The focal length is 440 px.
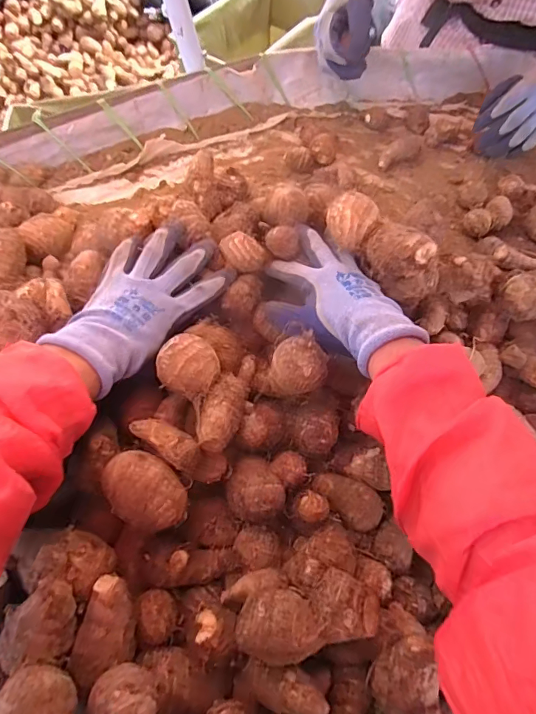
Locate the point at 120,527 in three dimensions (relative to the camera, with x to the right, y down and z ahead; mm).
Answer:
(-137, 160, 419)

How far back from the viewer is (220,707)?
320 mm

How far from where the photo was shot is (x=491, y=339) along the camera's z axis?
1.666ft

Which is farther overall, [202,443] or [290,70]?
[290,70]

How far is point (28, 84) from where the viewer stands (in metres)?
1.701

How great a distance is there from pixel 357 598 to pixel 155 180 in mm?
612

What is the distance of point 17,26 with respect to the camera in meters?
1.677

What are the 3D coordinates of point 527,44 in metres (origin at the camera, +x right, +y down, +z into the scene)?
(0.409, -0.493, 0.684)

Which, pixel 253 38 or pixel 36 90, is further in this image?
pixel 36 90

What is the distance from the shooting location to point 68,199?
656 mm

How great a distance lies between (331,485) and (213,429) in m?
0.137

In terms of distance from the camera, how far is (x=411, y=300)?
1.462 ft

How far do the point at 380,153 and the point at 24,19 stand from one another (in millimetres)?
1752

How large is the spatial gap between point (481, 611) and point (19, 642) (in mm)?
296

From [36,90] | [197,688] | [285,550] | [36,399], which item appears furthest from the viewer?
[36,90]

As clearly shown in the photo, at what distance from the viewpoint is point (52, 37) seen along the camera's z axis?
1743mm

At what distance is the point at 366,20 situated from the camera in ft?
1.967

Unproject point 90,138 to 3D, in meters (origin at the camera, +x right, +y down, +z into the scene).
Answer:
(-0.259, -0.321, 0.659)

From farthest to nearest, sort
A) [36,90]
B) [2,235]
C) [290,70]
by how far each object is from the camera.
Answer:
[36,90] → [290,70] → [2,235]

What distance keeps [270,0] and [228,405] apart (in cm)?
127.4

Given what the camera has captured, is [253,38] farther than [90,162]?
Yes

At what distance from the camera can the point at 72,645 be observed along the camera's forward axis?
32.8 centimetres

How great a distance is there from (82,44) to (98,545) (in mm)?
2061
